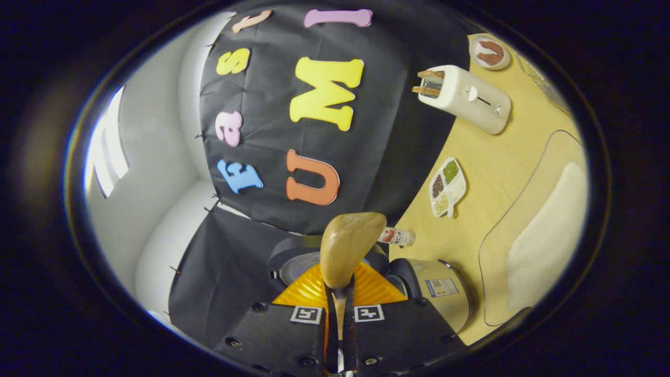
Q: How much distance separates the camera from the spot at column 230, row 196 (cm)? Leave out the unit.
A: 106.4
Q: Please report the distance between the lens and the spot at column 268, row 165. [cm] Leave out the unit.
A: 83.4
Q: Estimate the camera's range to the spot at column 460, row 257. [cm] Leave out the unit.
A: 29.3
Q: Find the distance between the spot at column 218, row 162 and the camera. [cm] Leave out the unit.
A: 92.4
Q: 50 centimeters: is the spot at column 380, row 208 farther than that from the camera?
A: yes
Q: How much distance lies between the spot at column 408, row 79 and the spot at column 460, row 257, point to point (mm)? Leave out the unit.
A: 675
